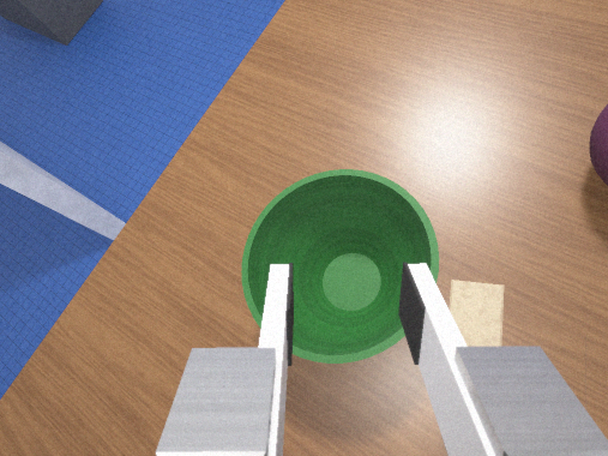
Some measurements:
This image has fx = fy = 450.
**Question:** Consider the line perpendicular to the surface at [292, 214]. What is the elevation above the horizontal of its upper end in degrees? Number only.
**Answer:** 27

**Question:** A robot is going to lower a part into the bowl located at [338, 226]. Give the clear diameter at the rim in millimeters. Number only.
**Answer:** 86

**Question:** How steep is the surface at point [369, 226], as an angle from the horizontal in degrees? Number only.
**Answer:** 52

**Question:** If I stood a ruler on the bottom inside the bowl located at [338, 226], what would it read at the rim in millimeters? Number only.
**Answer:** 42

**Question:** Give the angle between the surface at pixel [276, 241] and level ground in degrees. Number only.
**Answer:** 61

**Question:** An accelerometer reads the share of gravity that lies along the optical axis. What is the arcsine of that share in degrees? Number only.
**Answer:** 63

